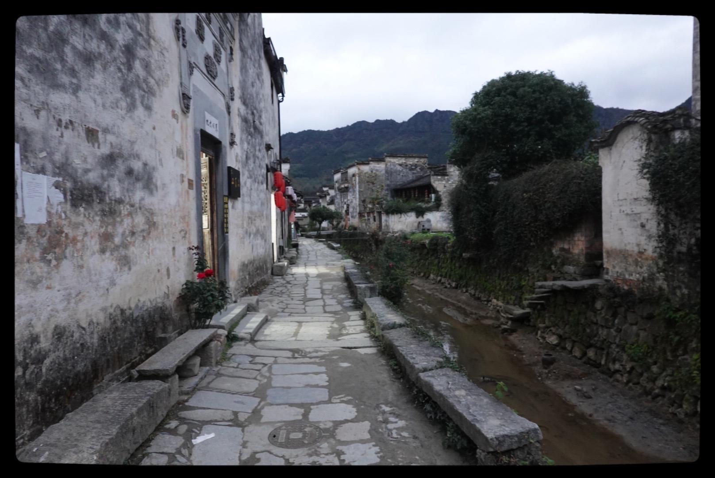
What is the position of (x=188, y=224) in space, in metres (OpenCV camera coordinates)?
(-2.26, -0.20, 5.20)

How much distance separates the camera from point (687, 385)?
17.4ft

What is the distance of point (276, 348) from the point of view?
5.18m

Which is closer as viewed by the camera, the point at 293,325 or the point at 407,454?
the point at 407,454

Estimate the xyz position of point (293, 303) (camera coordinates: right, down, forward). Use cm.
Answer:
(-134, 136, 814)

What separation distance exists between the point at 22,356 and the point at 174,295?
7.78ft

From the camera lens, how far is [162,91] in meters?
4.41

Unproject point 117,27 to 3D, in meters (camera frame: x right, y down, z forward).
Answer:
(-2.18, -1.93, 3.54)

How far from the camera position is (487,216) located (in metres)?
12.1

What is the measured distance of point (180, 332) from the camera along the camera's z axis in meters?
4.67

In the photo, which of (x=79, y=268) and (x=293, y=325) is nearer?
(x=79, y=268)

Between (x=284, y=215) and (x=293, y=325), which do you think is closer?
(x=293, y=325)

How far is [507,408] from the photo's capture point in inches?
109

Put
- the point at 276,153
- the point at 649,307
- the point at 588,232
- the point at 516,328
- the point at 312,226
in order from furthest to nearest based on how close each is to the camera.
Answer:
the point at 312,226, the point at 276,153, the point at 516,328, the point at 588,232, the point at 649,307

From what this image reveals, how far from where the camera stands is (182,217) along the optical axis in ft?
16.4

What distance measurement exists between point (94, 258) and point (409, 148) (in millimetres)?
69589

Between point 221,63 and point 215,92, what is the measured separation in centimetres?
71

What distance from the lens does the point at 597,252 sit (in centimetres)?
879

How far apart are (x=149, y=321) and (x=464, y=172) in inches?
434

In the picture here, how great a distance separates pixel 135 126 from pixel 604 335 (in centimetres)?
820

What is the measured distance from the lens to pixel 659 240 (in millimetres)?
6098

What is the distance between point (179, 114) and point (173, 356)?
3044 millimetres

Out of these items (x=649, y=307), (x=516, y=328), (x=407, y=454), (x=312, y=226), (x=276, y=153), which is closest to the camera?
(x=407, y=454)
